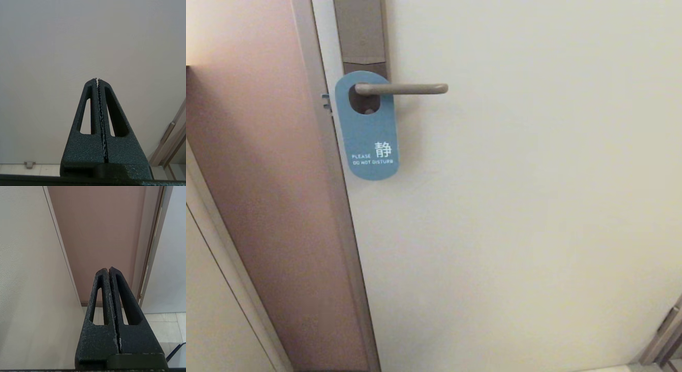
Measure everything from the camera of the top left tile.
Comparing the spot at (x=58, y=61) and the door stop near (x=29, y=163), the smaller distance from the camera belongs to the spot at (x=58, y=61).
Looking through the camera, the spot at (x=96, y=51) is about 473 mm away.
The distance from the camera to the spot at (x=89, y=47) is 465 mm.
In this photo, of the spot at (x=32, y=160) and the spot at (x=157, y=16), the more distant one is the spot at (x=32, y=160).
